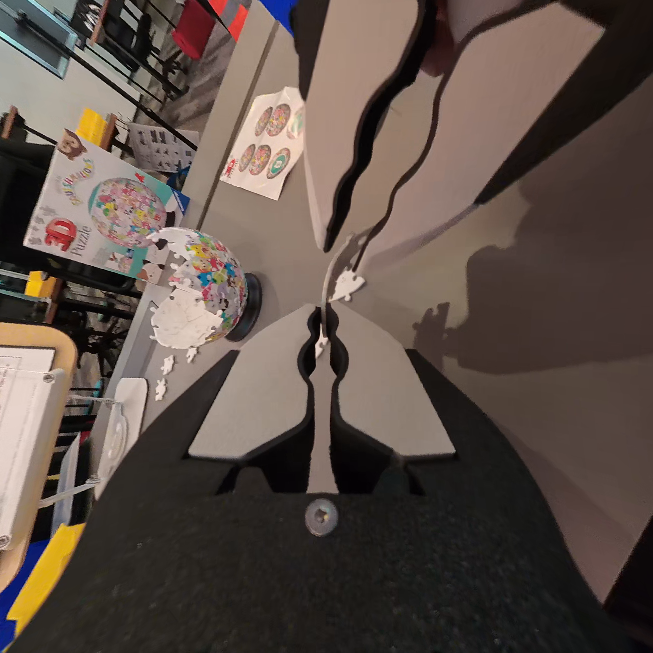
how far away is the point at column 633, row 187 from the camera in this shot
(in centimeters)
Maybe 14.1cm.

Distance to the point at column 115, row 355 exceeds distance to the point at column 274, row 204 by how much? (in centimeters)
by 226.8cm

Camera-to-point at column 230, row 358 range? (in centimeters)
It's about 9.1cm away.

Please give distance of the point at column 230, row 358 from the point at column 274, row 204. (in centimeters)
31.3cm

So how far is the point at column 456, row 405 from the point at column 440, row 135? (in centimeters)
Around 7.9cm.

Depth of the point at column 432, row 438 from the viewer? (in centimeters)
The point at column 432, row 438 sits about 6.7cm away.

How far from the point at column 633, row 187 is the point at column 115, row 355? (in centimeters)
Approximately 331.9cm.

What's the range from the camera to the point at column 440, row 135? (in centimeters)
It's roughly 8.1cm from the lens.

